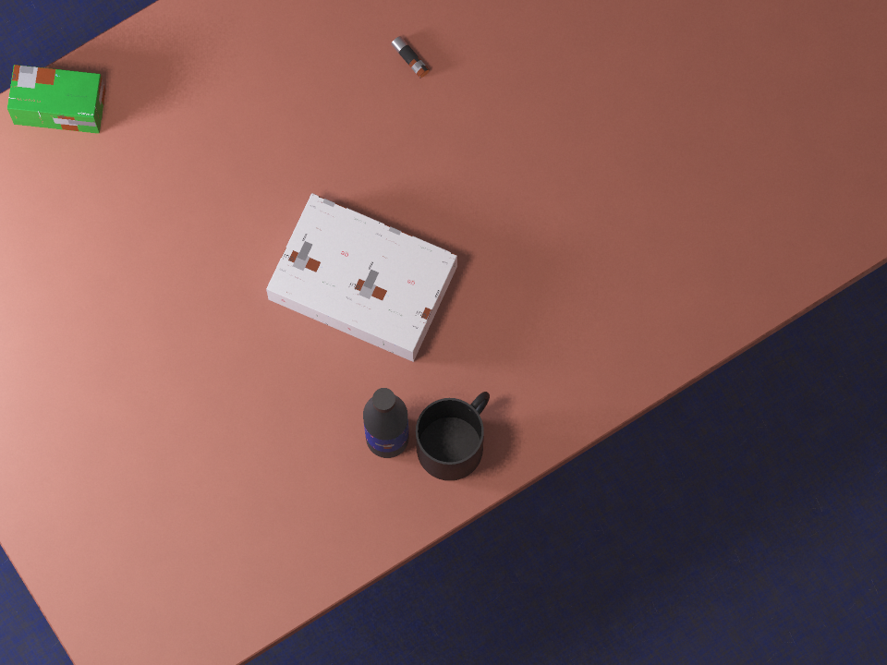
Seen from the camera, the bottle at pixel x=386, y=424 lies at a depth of 4.30 m.
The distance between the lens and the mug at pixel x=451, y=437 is 4.46 m.
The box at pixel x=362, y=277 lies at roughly 4.46 m from the camera.
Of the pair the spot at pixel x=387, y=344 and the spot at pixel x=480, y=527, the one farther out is the spot at pixel x=480, y=527.
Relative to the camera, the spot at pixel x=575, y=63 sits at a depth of 4.60 m.
